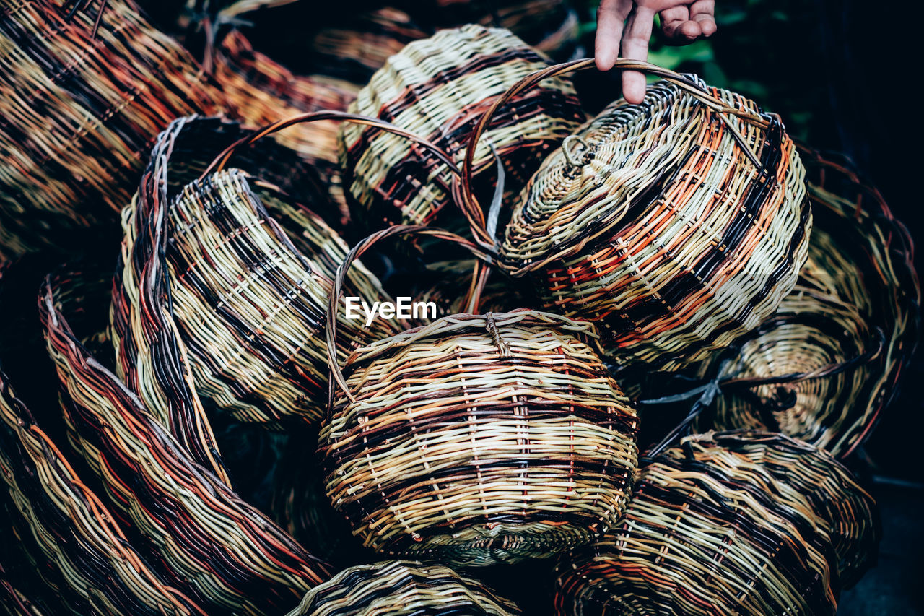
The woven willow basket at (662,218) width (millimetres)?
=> 245 mm.
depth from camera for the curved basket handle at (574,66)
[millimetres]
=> 544 mm.
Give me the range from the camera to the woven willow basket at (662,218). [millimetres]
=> 516 mm.
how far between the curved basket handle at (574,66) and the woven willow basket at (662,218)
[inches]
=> 5.2 in.
